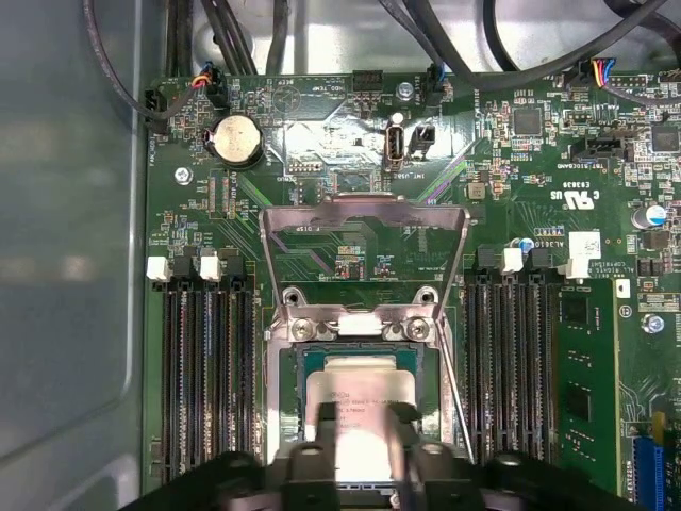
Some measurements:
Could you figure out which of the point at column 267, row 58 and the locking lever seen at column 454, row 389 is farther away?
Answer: point at column 267, row 58
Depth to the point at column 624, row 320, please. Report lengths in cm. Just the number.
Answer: 17.2
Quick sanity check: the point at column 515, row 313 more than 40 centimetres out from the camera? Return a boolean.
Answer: false
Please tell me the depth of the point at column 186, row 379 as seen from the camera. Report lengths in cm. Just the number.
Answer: 17.3
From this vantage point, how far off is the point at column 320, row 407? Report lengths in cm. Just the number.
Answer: 15.3
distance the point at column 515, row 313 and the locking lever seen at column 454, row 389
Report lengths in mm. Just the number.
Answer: 39
